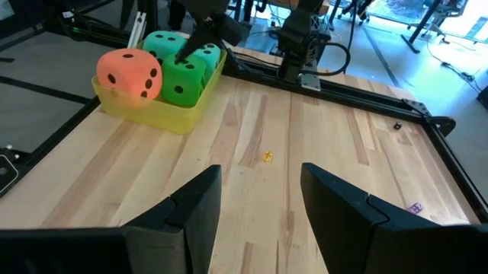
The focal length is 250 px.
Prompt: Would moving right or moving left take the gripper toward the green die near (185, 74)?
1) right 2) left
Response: 2

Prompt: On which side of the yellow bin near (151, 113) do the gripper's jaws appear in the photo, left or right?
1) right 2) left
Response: 1

